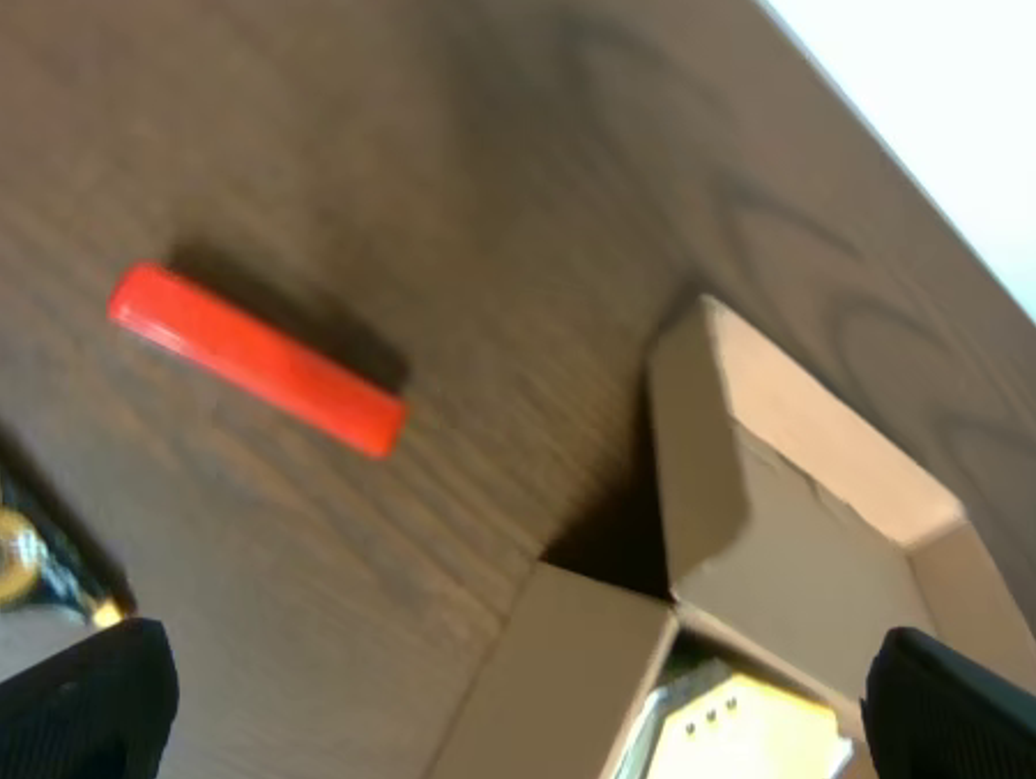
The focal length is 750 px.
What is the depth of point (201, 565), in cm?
27.0
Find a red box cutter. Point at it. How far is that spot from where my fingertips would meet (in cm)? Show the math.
Where the fingertips would meet: at (509, 668), depth ≈ 9.5 cm
Red box cutter: at (160, 307), depth ≈ 23.0 cm
Ahead = object depth - fingertip depth = 23.0 - 9.5 = 13.5 cm
Right of the fingertips ≈ -10.9 cm
Down from the fingertips ≈ -6.3 cm
Total distance = √(ahead² + right² + down²) = √(13.5² + (-10.9)² + (-6.3)²) = 18.5 cm
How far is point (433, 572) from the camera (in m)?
0.306
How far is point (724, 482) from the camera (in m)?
0.250
